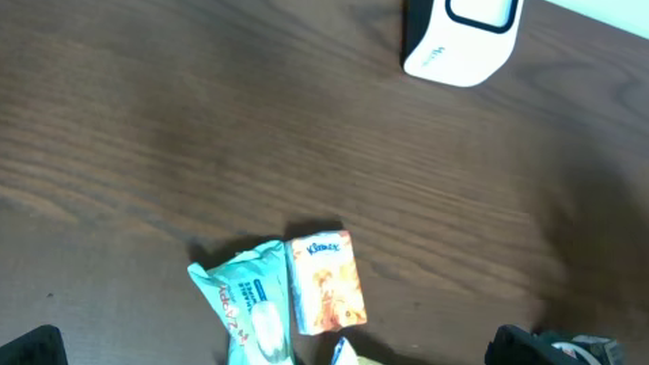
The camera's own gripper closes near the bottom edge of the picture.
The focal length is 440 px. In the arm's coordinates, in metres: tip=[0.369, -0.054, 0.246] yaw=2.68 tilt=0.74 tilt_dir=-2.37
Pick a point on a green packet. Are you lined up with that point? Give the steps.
Green packet: at (243, 286)
Where the gripper would land if lowered straight down: (173, 316)
Gap right in the image ≈ 0.045 m
Gap up in the image ≈ 0.021 m
Image right, in the arm's axes = (cos(yaw), sin(yaw)) = (cos(2.68), sin(2.68)) = (-0.895, 0.445)
Image up, in the arm's axes = (-sin(yaw), cos(yaw)) = (-0.445, -0.895)
Move = gap right · image right + gap up · image up = 0.045 · (-0.895, 0.445) + 0.021 · (-0.445, -0.895) = (-0.050, 0.001) m
New position = tip + move = (0.369, -0.054) + (-0.050, 0.001) = (0.319, -0.053) m
Length of the move = √((-0.050)² + 0.001²) = 0.050 m
Lined up (within 0.02 m)? 0.050 ≥ 0.02, so no
